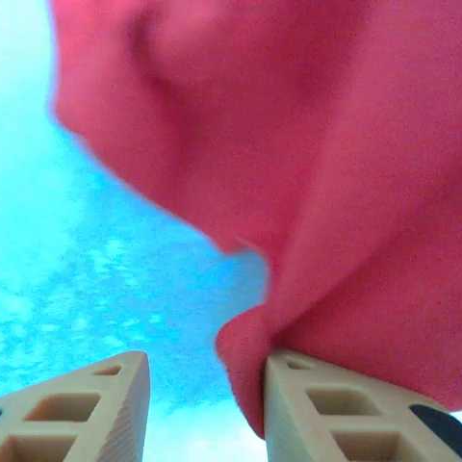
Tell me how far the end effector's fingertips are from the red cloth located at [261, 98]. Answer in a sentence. Right now, the red cloth located at [261, 98] is 3.7 inches from the gripper tips.
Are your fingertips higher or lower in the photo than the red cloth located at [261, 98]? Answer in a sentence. The fingertips are lower in the photo.
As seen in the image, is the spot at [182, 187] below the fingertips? No.
